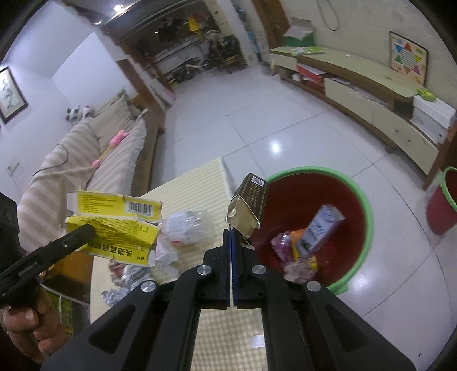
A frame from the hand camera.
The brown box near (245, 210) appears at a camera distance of 12.5 cm.
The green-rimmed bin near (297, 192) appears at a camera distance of 35.7 cm.
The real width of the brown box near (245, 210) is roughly 2.5 cm.
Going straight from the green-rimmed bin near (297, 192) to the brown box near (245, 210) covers 26.8 cm.
